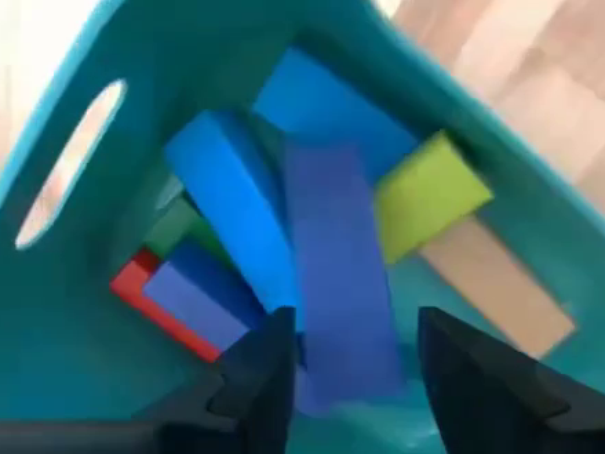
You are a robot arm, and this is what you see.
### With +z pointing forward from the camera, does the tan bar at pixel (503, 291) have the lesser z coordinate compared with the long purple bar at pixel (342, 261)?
no

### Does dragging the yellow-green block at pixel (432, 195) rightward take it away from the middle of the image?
yes

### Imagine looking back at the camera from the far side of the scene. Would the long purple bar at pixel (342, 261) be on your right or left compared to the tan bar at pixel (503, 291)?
right

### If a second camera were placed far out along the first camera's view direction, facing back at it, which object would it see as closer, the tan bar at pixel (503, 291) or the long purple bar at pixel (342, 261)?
the tan bar

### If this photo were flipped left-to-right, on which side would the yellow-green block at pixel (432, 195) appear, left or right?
left

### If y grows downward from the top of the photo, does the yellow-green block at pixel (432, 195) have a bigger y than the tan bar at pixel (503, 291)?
no

